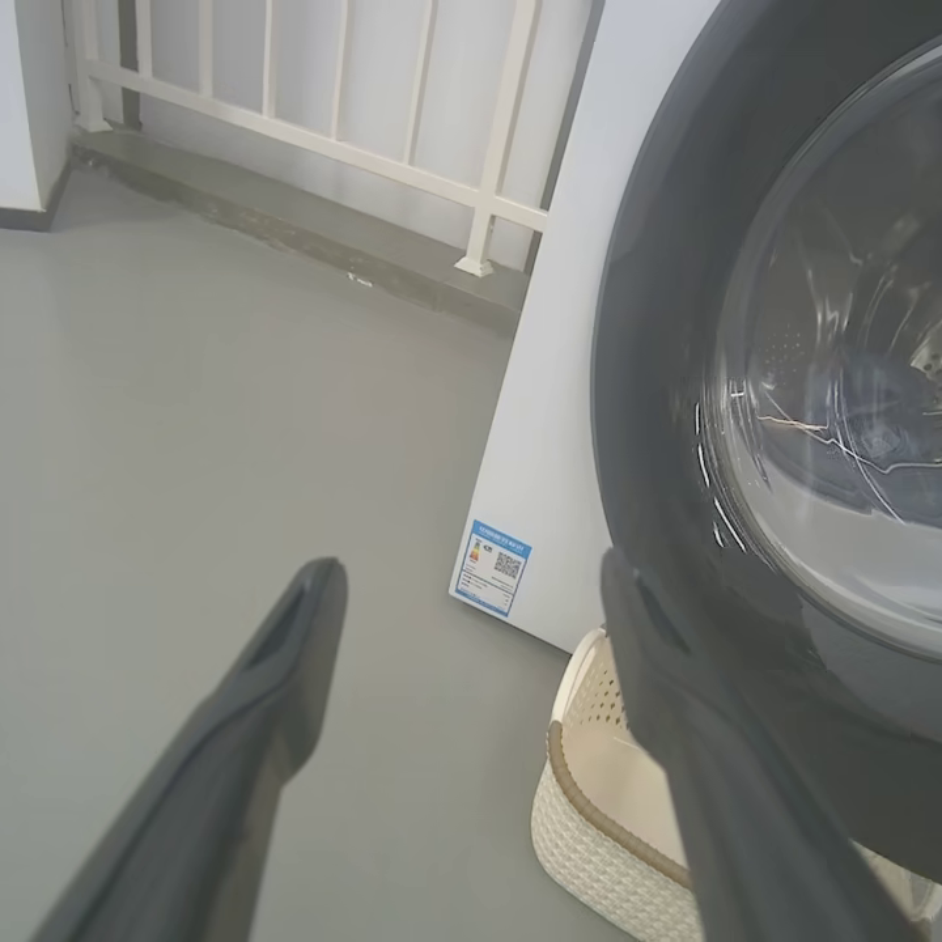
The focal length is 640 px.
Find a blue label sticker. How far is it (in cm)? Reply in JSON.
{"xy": [492, 565], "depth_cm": 66.5}
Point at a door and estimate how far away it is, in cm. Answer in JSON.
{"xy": [674, 327], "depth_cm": 46.4}
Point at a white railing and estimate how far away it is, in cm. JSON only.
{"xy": [336, 117], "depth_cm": 121.5}
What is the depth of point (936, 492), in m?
0.488
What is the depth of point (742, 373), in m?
0.493
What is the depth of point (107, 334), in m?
0.996
